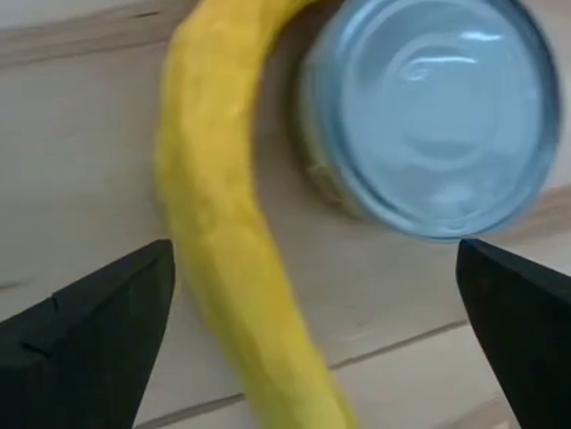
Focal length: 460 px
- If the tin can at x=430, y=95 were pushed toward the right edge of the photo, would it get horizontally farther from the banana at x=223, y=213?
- yes
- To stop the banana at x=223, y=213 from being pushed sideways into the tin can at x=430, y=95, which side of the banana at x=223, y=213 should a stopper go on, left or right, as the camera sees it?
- right
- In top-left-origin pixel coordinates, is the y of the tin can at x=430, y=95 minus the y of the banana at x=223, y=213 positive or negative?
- negative
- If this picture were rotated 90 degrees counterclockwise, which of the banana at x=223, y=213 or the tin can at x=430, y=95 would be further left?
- the tin can
